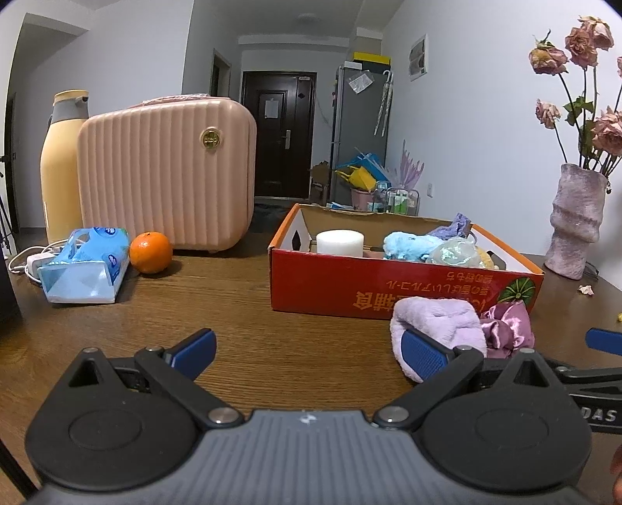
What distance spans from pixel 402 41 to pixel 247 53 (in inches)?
108.68

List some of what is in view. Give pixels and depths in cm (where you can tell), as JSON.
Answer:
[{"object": "fluffy blue toy", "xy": [408, 245], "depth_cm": 32.6}, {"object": "tall yellow bottle", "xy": [62, 171]}, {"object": "orange", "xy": [151, 253], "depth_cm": 34.1}]

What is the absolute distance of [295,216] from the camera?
1.399 feet

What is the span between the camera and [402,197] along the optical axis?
181.8cm

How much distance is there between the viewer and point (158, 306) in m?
0.290

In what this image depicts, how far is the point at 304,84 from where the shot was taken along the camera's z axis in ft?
13.058

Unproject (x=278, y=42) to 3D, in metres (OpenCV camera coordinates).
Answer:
(-0.474, -3.272, 3.479)

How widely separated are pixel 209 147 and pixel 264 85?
14.702 ft

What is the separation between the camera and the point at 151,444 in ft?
0.143

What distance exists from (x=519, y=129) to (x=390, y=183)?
140.4 centimetres

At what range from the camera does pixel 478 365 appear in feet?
0.267

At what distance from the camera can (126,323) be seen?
253 millimetres

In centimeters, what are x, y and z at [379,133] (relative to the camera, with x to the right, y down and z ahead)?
(71.4, -128.7, 272.0)

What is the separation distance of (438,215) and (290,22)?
342.3cm

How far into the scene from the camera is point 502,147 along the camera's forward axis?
0.964 m

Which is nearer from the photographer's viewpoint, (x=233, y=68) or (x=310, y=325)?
(x=310, y=325)

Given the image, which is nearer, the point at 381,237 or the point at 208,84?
the point at 381,237

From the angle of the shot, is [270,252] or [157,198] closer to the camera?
[270,252]
